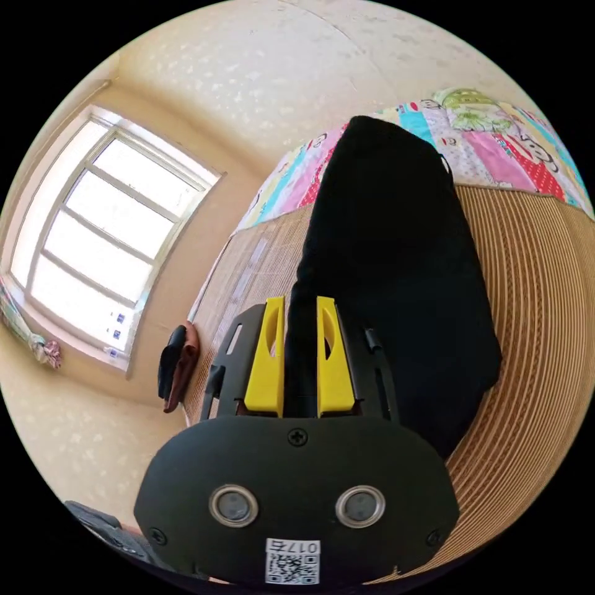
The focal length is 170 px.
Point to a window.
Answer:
[105, 248]

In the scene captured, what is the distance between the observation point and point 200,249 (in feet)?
3.507

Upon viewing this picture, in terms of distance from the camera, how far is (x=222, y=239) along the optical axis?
1145mm

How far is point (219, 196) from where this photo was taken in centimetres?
107.2

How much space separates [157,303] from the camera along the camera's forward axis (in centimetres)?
95.4

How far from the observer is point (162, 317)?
98.3 cm

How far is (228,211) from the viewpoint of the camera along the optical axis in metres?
1.130

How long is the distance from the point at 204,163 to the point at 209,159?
0.053m

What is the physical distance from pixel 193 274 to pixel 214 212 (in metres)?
0.479

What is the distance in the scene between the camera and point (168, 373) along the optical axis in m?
0.457

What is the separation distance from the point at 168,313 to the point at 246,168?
50.09 inches

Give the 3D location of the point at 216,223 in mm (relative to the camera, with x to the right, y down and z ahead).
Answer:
(-582, -580, 1100)

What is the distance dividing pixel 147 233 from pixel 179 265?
445 millimetres

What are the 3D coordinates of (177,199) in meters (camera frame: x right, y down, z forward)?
(-0.973, -0.848, 1.059)

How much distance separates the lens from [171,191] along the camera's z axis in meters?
1.011

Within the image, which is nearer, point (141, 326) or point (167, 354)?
point (167, 354)

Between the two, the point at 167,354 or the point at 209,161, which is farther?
the point at 209,161

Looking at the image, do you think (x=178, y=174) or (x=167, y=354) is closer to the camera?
(x=167, y=354)
